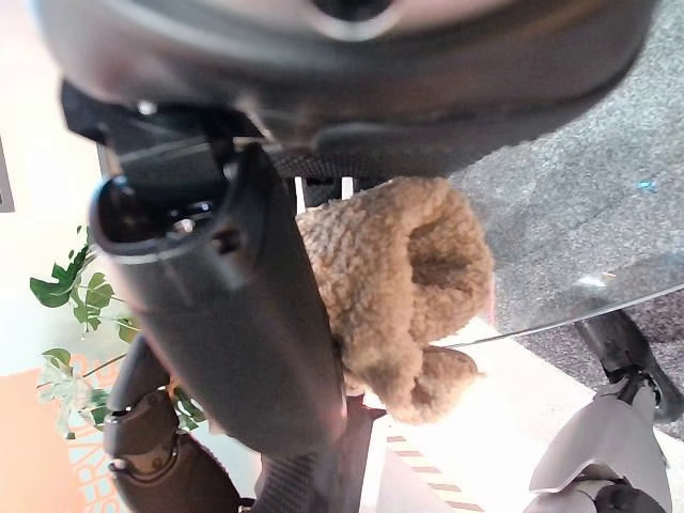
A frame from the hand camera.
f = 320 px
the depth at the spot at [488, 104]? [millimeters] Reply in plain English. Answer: Approximately 52 millimetres.
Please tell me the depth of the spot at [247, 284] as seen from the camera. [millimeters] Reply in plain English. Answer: About 64 millimetres from the camera.
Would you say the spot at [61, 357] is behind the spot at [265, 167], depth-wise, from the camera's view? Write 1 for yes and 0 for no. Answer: 1
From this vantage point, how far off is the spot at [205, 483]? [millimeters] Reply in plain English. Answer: Maybe 175 millimetres.
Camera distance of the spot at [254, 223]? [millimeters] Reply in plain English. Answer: I'd say 63 millimetres.
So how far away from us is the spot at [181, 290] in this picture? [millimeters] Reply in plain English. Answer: Maybe 59 millimetres.
